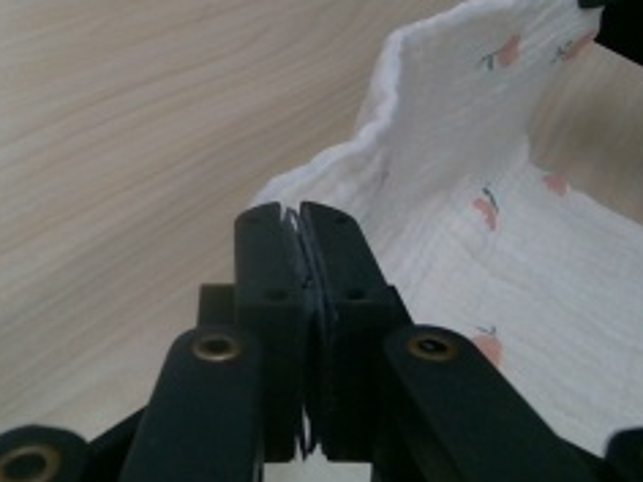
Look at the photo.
camera depth of the spot at pixel (53, 366)	18.1 cm.
closer one (the spot at pixel (331, 77), the spot at pixel (333, 167))	The spot at pixel (333, 167).
the spot at pixel (265, 284) camera range	8.4 cm.
closer to camera (the spot at pixel (123, 72) vs the spot at pixel (55, 328))	The spot at pixel (55, 328).
depth of the spot at pixel (58, 66)	28.2 cm.
